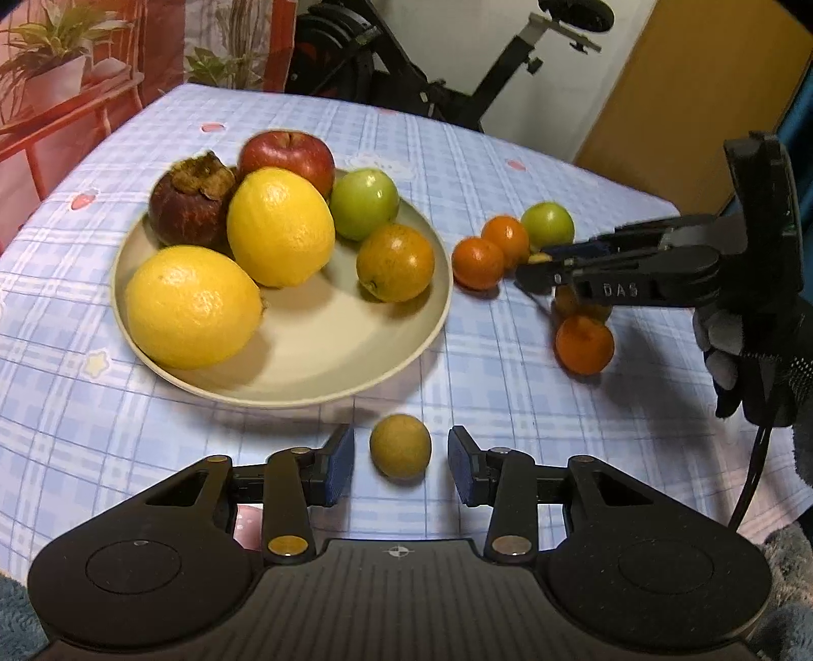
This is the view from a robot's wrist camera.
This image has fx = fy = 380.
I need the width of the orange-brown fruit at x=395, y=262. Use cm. Around 4.2cm across.
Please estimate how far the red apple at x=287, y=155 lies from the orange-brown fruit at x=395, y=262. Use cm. Around 9.5cm.
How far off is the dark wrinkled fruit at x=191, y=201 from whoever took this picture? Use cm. Roughly 17.1cm.
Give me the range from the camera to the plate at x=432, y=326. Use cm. Its depth is about 19.2cm.
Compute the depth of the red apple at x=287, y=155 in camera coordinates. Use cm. I'd say 19.9cm.
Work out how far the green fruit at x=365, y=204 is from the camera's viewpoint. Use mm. Maybe 218mm.
